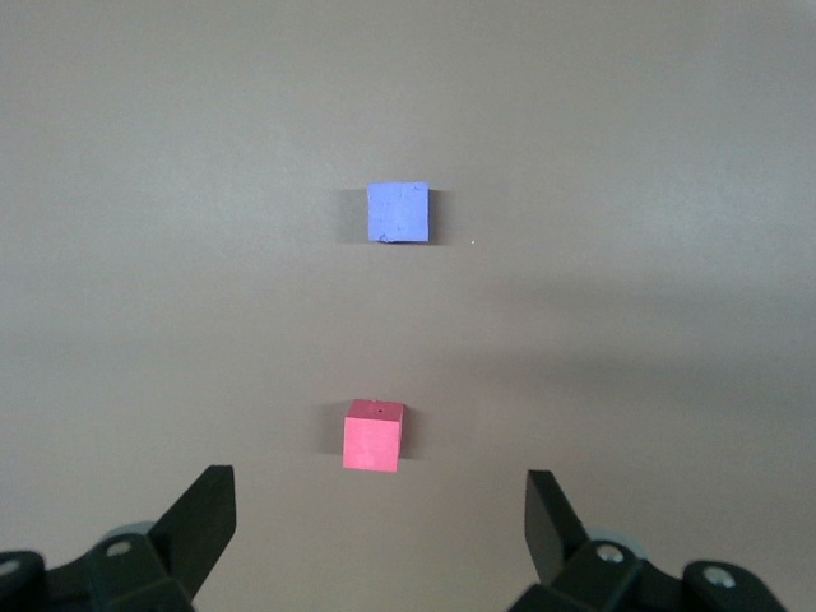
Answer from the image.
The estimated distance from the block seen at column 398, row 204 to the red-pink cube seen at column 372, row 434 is 246 millimeters.
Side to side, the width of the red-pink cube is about 60 millimeters.
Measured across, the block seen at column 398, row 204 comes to 60 millimeters.
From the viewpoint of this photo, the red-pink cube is 538 millimeters away.
